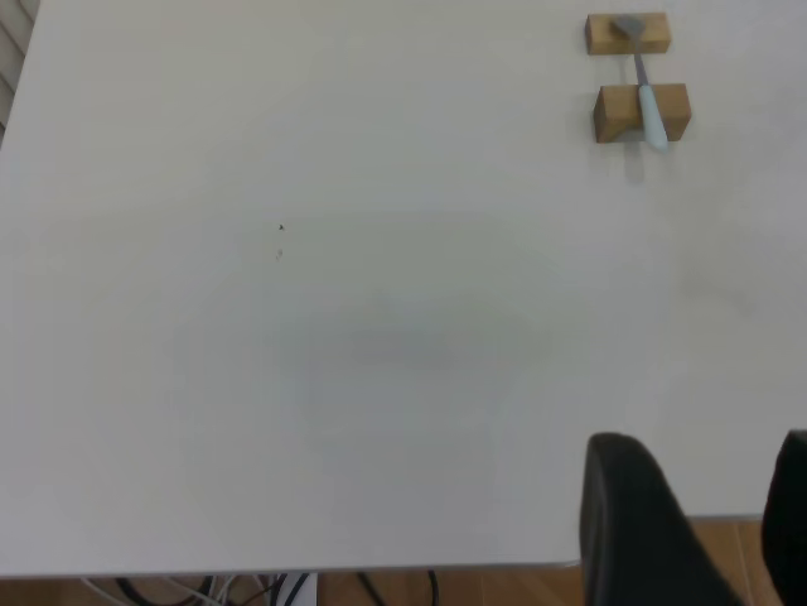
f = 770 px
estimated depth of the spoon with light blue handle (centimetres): 52.5
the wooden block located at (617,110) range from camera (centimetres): 54.0
